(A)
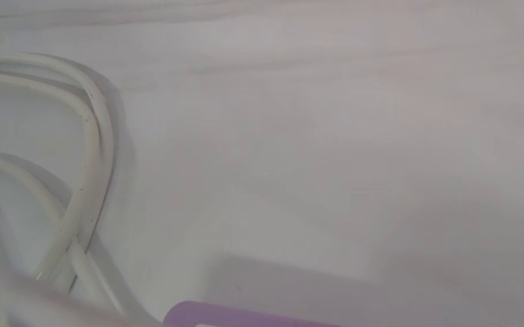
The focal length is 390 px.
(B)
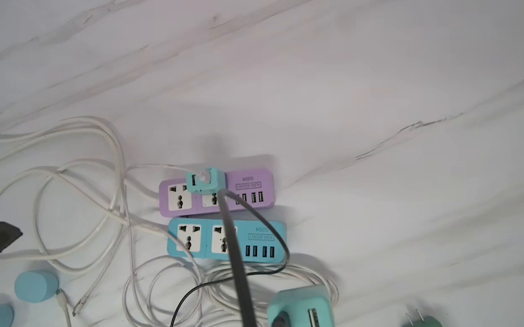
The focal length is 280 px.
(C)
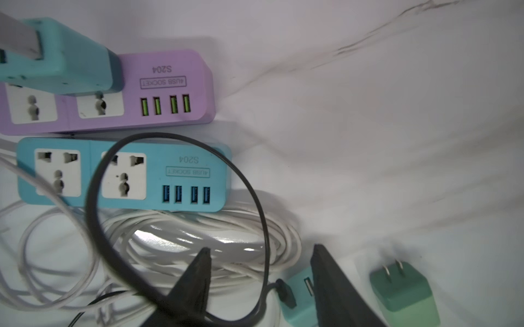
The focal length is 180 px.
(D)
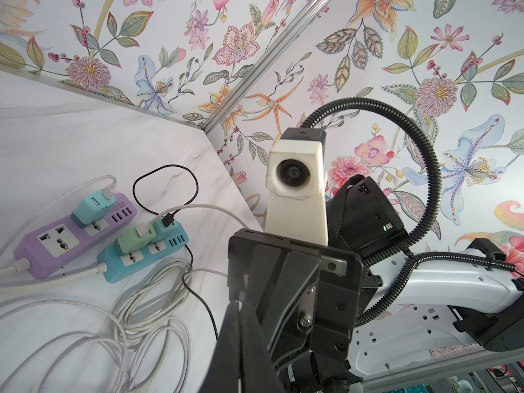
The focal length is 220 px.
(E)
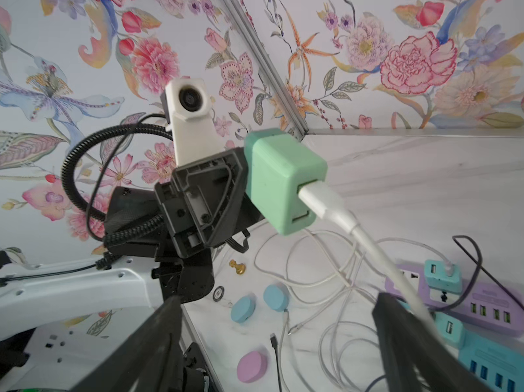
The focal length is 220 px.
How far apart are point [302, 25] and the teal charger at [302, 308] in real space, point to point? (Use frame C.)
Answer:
22.9 centimeters
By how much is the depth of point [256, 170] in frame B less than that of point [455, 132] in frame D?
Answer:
26.1 centimeters
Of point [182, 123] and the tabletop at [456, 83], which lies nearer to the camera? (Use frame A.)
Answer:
The tabletop at [456, 83]
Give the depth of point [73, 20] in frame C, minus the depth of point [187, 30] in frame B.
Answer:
-31.9 centimeters
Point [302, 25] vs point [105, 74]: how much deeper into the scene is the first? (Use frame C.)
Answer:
4.6 centimeters
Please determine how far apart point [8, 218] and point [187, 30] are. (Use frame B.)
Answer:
41.5 centimeters
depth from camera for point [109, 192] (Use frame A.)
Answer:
23.0 centimeters
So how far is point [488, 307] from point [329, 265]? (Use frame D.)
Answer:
27.1 centimeters
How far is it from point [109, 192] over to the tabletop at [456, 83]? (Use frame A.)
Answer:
19.7 centimeters
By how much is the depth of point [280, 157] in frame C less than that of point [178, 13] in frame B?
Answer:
31.4 centimeters
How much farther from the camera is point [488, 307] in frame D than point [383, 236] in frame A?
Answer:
11.6 centimeters
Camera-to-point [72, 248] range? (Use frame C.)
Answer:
17.0 centimeters
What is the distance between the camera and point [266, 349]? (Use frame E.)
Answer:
46.3 centimeters
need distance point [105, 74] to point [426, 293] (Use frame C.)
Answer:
29.2 centimeters
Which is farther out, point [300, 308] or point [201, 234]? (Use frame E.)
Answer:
Point [300, 308]
